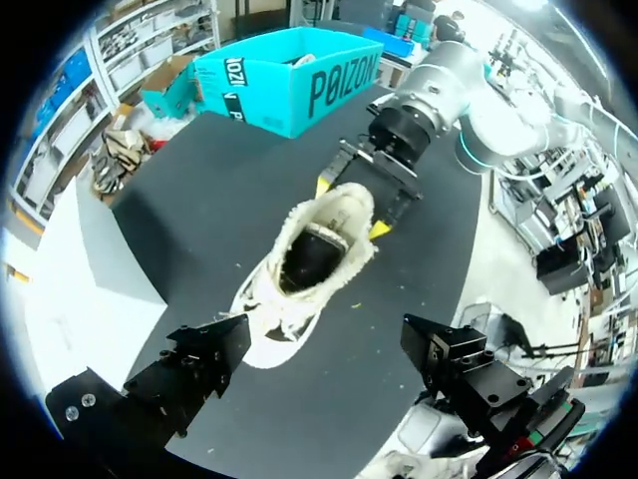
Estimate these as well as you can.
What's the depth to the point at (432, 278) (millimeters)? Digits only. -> 293
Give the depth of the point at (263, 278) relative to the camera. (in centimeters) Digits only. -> 18.4
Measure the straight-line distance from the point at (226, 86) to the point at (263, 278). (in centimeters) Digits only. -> 39.3
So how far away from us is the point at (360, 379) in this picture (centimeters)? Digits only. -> 23.1
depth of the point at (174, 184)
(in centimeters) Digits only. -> 30.7
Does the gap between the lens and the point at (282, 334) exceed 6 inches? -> yes
